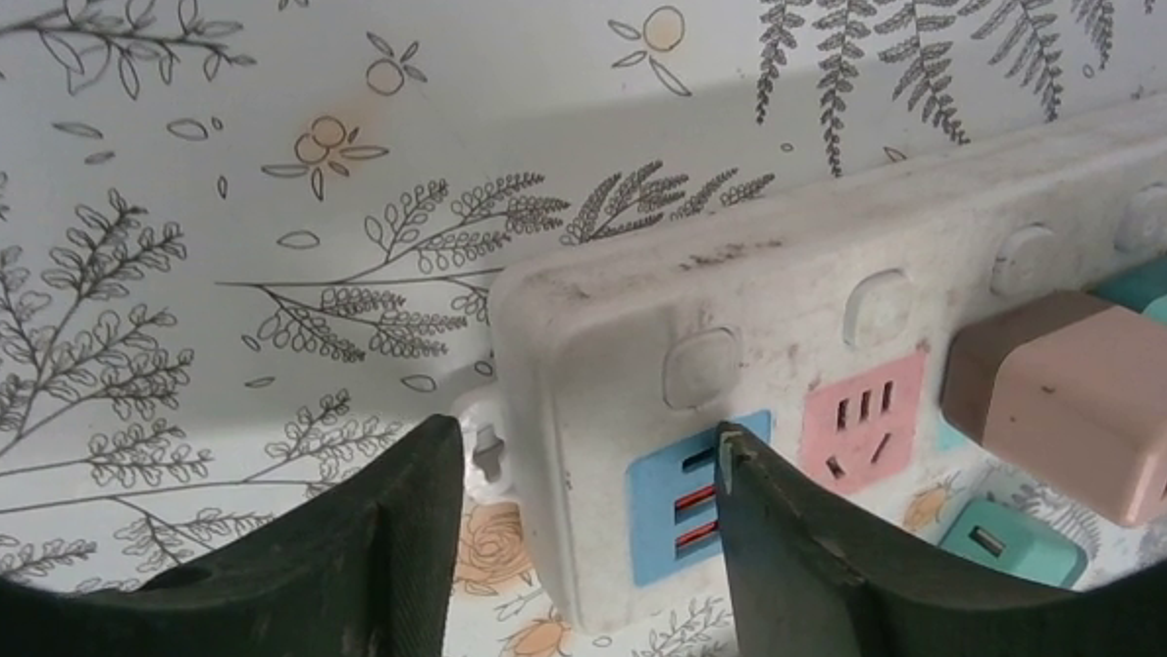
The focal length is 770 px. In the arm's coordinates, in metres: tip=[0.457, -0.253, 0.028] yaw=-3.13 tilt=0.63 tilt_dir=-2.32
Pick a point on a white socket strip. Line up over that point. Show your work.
White socket strip: pixel (960, 234)
Going straight down, the gripper lands at: (585, 435)
Offset right in the picture ≈ 0.079 m
Offset up in the picture ≈ 0.032 m
Picture right, in the arm's axes = (cos(yaw), sin(yaw)) = (cos(-3.13), sin(-3.13)) = (-1.000, -0.012)
Picture up, in the arm's axes = (-sin(yaw), cos(yaw)) = (0.012, -1.000)
Move = offset right × picture right + offset up × picture up = 0.079 × (-1.000, -0.012) + 0.032 × (0.012, -1.000) = (-0.079, -0.033) m
Target = tip + move = (0.457, -0.253) + (-0.079, -0.033) = (0.378, -0.286) m
Length of the move = √((-0.079)² + (-0.033)²) = 0.086 m
Lined up before moving (within 0.02 m)? 0.086 ≥ 0.02, so no
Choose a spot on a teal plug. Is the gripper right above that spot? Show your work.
Teal plug: pixel (989, 534)
Going straight down, the gripper lands at: (585, 435)
Offset right in the picture ≈ 0.157 m
Offset up in the picture ≈ -0.090 m
Picture right, in the arm's axes = (cos(yaw), sin(yaw)) = (cos(-3.13), sin(-3.13)) = (-1.000, -0.012)
Picture up, in the arm's axes = (-sin(yaw), cos(yaw)) = (0.012, -1.000)
Move = offset right × picture right + offset up × picture up = 0.157 × (-1.000, -0.012) + (-0.090) × (0.012, -1.000) = (-0.158, 0.088) m
Target = tip + move = (0.457, -0.253) + (-0.158, 0.088) = (0.299, -0.165) m
Length of the move = √((-0.158)² + 0.088²) = 0.181 m
Lined up (within 0.02 m)? 0.181 ≥ 0.02, so no
